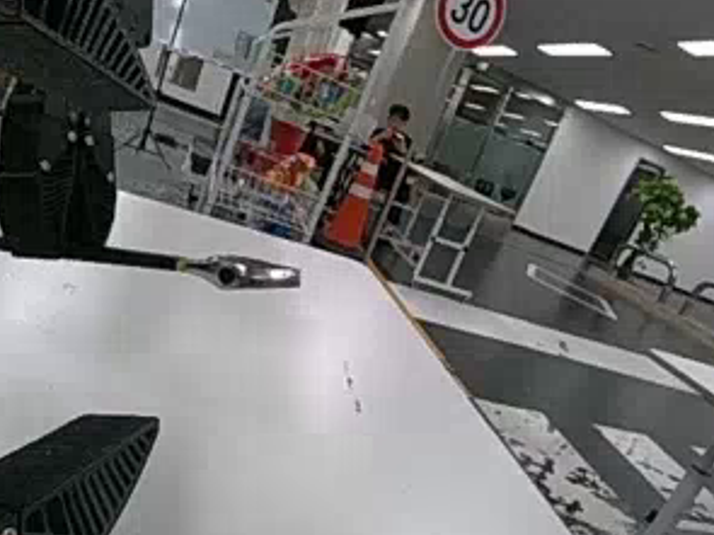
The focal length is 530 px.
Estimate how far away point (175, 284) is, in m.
0.52
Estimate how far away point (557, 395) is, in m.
2.73
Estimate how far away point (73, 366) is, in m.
0.35
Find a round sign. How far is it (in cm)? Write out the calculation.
Location: (470, 1)
Endpoints: (436, 9), (504, 9)
Span in the image = 504 − 436 = 68 px
Real span ≈ 41.0 cm
Distance from the camera = focal length × real span / span in the image = 530 × 41.0 / 68 = 319.6 cm
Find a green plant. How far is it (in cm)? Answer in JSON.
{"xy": [669, 219], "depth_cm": 616.2}
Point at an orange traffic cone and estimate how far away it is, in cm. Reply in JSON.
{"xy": [344, 231], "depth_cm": 353.1}
